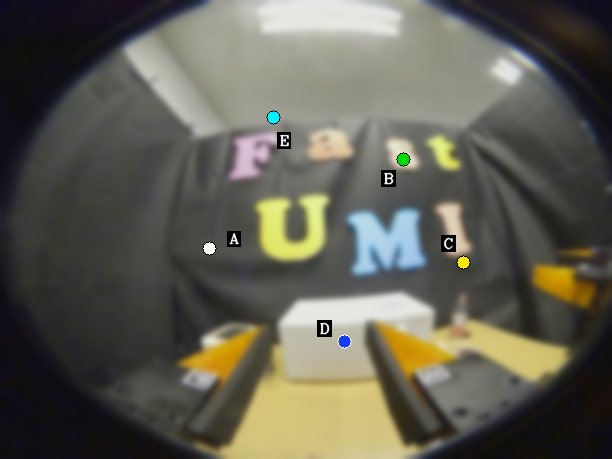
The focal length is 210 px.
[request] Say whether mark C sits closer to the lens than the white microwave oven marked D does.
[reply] no
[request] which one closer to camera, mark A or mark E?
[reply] mark A
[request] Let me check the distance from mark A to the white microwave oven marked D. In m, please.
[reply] 0.762 meters
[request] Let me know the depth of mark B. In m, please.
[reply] 0.991 meters
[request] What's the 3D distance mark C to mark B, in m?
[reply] 0.721 meters
